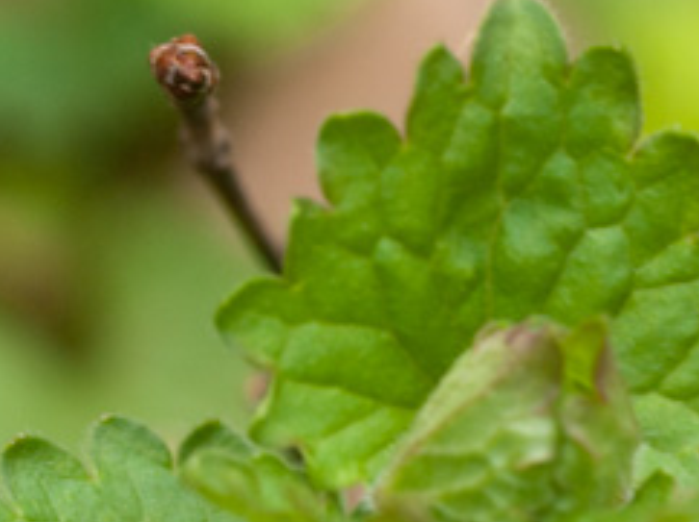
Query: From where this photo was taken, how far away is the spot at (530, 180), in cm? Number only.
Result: 14.7
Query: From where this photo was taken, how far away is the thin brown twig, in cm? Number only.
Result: 18.5
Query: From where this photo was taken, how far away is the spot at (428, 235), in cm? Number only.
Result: 14.6
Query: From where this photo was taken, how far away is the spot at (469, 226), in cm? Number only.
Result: 14.7
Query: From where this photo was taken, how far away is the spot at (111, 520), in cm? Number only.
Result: 14.9
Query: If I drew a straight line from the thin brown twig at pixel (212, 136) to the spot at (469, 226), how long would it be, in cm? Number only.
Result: 4.3
